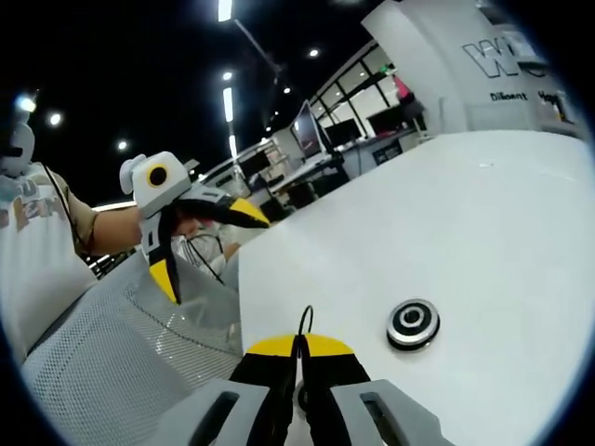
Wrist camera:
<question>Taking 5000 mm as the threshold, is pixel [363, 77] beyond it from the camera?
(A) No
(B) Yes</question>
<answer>A</answer>
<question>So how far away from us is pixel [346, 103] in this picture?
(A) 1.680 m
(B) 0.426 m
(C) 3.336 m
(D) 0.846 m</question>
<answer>C</answer>
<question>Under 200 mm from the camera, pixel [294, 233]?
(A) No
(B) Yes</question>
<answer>A</answer>
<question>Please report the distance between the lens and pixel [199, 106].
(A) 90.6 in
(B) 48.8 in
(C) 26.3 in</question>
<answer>A</answer>
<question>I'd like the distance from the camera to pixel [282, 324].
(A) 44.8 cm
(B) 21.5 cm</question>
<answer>B</answer>
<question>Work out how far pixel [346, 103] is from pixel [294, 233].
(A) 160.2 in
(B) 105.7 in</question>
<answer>A</answer>
